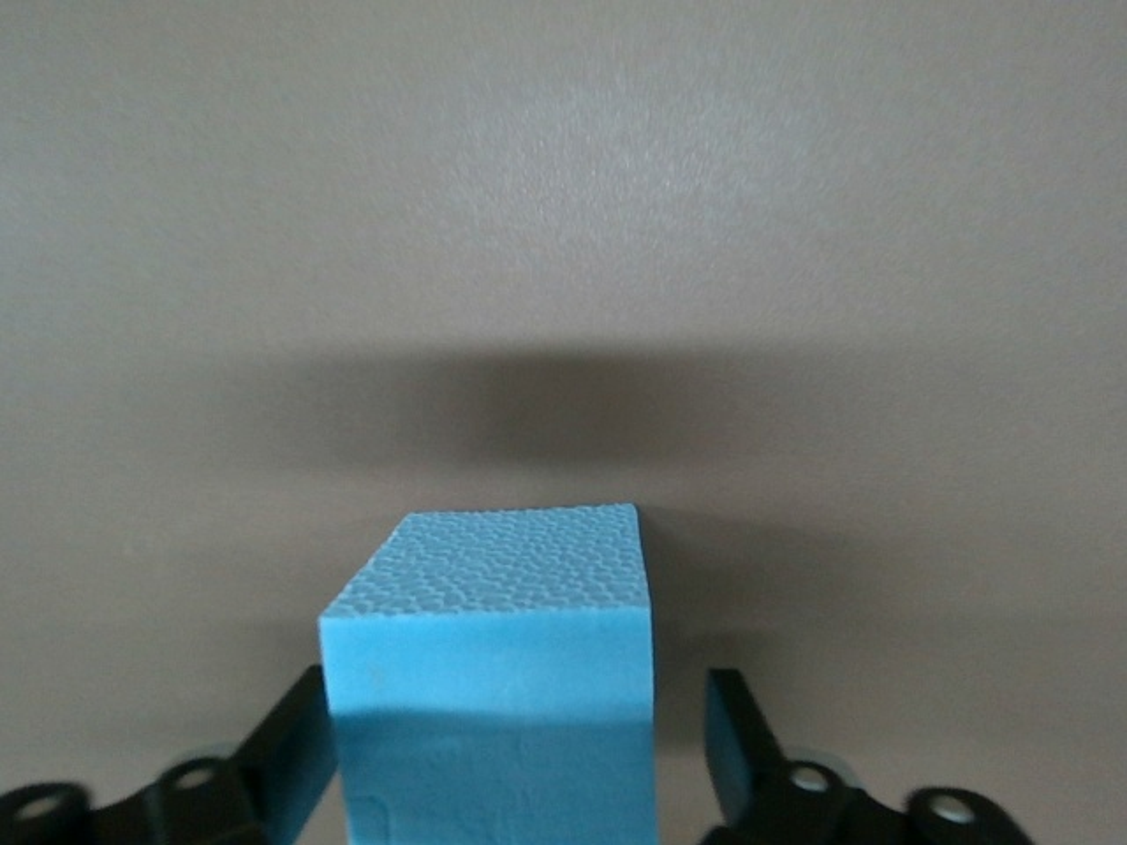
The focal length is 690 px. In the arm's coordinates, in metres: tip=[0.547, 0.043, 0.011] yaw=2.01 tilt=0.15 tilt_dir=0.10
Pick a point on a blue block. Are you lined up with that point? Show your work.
Blue block: pixel (486, 650)
Where the gripper would land: (526, 688)
Offset right in the image ~ 0.000 m
Offset up in the image ~ 0.035 m
Image right, in the arm's axes = (cos(yaw), sin(yaw)) = (cos(2.01), sin(2.01)) = (-0.425, 0.905)
Image up, in the arm's axes = (-sin(yaw), cos(yaw)) = (-0.905, -0.425)
Move = offset right * image right + offset up * image up = 0.000 * (-0.425, 0.905) + 0.035 * (-0.905, -0.425) = (-0.032, -0.015) m
New position = tip + move = (0.547, 0.043) + (-0.032, -0.015) = (0.515, 0.028) m
Distance to move = sqrt((-0.032)**2 + (-0.015)**2) = 0.035 m
Lined up (within 0.02 m)? 0.035 >= 0.02, so no
